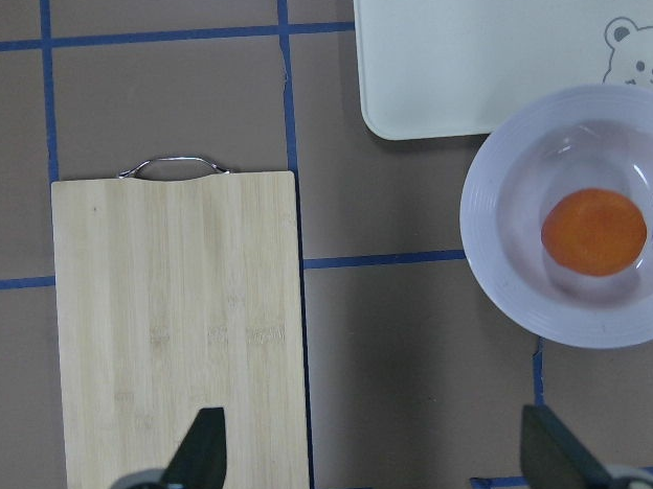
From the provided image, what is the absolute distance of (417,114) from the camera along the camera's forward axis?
19.26 inches

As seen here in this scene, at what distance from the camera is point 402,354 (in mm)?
494

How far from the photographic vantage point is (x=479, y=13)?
1.603 ft

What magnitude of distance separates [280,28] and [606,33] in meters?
0.332

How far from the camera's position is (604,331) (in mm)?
446

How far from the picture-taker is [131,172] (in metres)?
0.488

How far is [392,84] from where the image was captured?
1.603 ft

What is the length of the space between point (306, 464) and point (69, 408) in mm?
240

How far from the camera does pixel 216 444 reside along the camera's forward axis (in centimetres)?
13.6

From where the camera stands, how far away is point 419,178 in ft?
1.617

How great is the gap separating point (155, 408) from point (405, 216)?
0.314m

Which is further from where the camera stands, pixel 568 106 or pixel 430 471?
pixel 430 471

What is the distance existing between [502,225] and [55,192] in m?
0.435

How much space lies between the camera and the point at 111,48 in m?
0.490

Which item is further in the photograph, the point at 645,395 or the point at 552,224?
the point at 645,395

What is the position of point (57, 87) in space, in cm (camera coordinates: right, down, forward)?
(-27.1, -15.8, 49.0)

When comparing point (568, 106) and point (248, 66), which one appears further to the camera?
point (248, 66)

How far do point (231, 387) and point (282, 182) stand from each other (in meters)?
0.209

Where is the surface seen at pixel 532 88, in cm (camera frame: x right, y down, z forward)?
(20.9, -15.9, 49.1)

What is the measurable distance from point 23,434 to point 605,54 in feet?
2.321

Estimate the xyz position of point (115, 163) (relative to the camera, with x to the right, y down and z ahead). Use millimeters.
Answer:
(-212, -82, 490)
